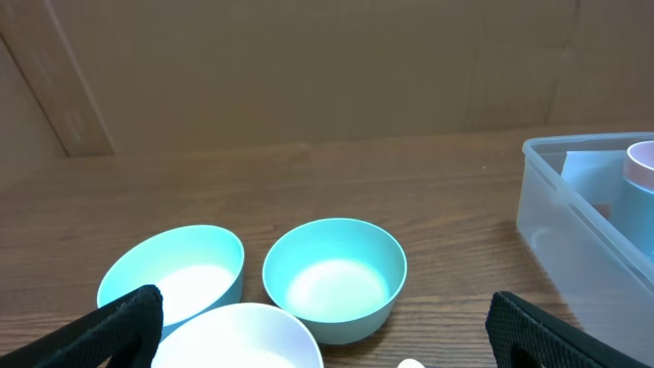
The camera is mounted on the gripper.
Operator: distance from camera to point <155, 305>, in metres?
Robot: It's about 0.092 m away.
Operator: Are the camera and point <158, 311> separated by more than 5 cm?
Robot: yes
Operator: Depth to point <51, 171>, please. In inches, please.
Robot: That's 23.4 in.
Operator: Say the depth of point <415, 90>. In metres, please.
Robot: It's about 0.565 m away.
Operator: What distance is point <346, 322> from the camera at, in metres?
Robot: About 0.233 m from the camera.
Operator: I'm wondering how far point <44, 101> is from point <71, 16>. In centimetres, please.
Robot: About 17.0 cm apart.
